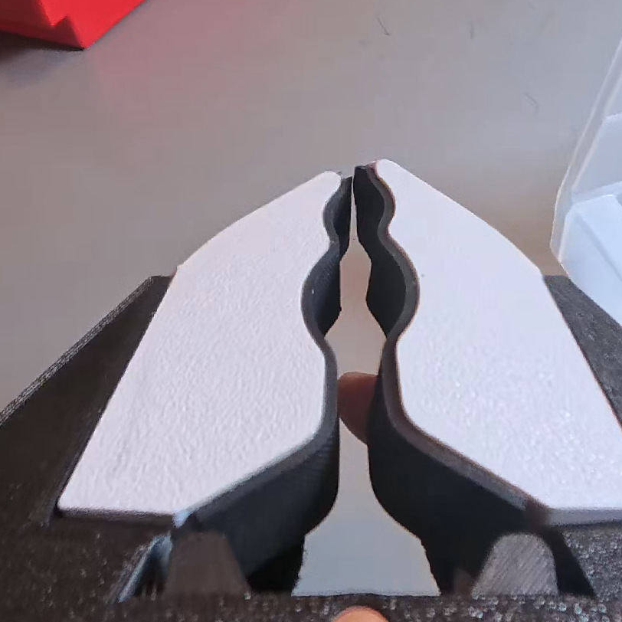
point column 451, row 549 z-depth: 7.6 cm.
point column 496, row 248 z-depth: 9.9 cm.
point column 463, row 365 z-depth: 8.1 cm.
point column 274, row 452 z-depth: 7.3 cm.
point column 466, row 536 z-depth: 7.3 cm.
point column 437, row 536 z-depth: 7.6 cm.
